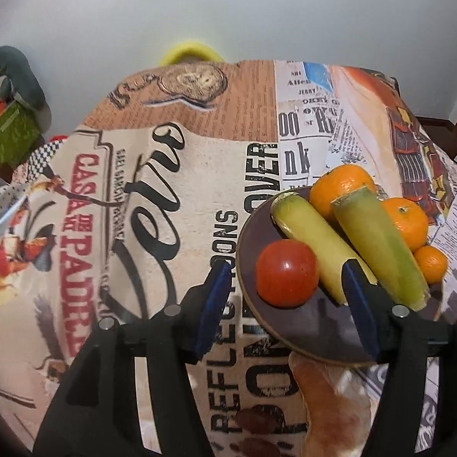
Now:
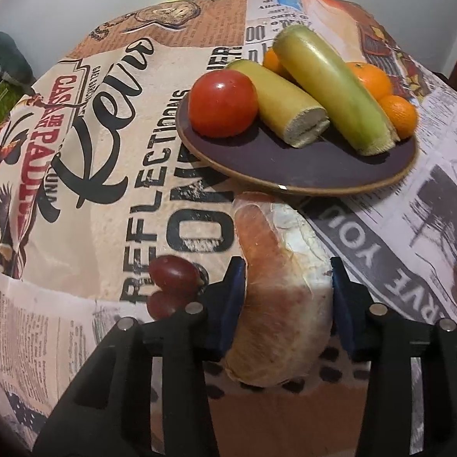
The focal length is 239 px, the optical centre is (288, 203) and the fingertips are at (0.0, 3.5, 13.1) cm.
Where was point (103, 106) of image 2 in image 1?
[142, 227]
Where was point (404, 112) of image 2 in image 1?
[436, 264]
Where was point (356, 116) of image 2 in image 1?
[401, 285]
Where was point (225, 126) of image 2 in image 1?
[292, 302]
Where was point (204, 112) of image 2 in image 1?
[273, 289]
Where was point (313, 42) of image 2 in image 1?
[375, 215]
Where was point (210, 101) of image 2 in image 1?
[279, 280]
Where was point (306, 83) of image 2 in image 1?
[359, 247]
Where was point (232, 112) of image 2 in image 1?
[298, 290]
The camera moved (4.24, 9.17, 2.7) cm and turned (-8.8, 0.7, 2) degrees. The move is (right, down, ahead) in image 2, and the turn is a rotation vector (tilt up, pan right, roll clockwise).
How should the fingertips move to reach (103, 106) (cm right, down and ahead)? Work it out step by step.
Same point in image 1: (142, 227)
Lens distortion: too large to triangulate
Estimated depth ≈ 16.7 cm
Right of the camera ≈ -18.1 cm
Down from the camera ≈ -9.4 cm
Offset = (right, down, depth) - fingertips = (-18.1, -9.4, 16.7) - (0.0, 3.5, 13.1) = (-18.1, -12.9, 3.6) cm
Between the fingers? no
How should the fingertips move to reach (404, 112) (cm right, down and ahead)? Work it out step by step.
Same point in image 1: (436, 264)
Lens distortion: too large to triangulate
Estimated depth ≈ 15.5 cm
Right of the camera ≈ 8.8 cm
Down from the camera ≈ -6.8 cm
Offset = (right, down, depth) - fingertips = (8.8, -6.8, 15.5) - (0.0, 3.5, 13.1) = (8.8, -10.3, 2.4) cm
Between the fingers? no
